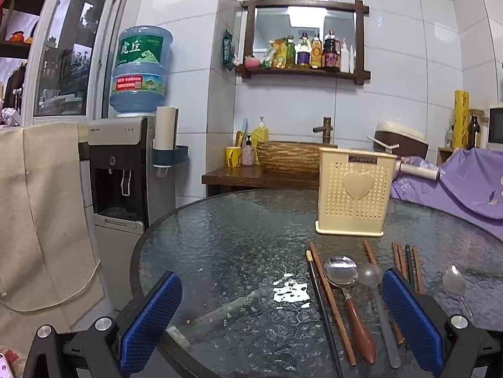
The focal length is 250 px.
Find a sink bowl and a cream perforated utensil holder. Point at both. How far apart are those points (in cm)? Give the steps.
Sink bowl: pixel (277, 156), depth ≈ 103.7 cm
Cream perforated utensil holder: pixel (356, 180), depth ≈ 42.9 cm
Offset in the image plane ≈ 21.1 cm
Depth offset = 103.7 - 42.9 = 60.8 cm
Distance = √(offset in the image plane² + depth offset²) = √(21.1² + 60.8²) = 64.4 cm
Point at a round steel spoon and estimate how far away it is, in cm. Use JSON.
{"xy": [340, 270], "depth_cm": 29.7}
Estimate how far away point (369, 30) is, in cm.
120.8
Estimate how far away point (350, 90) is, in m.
1.323
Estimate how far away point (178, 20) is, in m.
0.917
